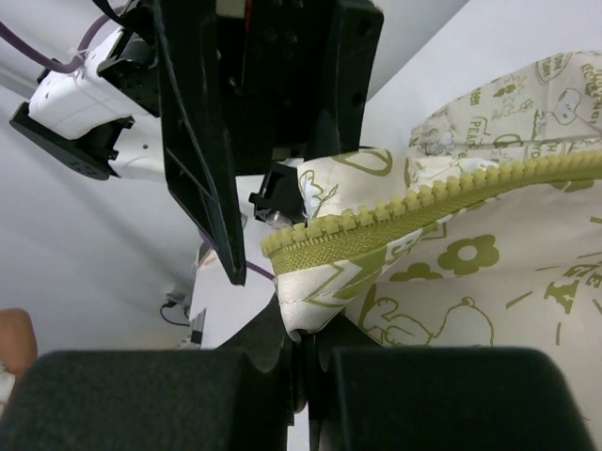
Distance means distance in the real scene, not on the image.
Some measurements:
Distance from pixel <332, 133> to pixel <146, 431>? No need to be exact. Tell me briefly.

Estimated: 0.17m.

Judging by depth only, is pixel <342, 14> nearer to the viewer than pixel <403, 281>? True or false?

false

Which is more close to camera, pixel <187, 289> or pixel <90, 348>? Tell me briefly.

Looks like pixel <187, 289>.

Taking 0.4m as the threshold, is pixel <404, 34> beyond it from the camera? True or false?

true

am i right that pixel <146, 431> is further from camera than pixel <332, 133>
True or false?

false

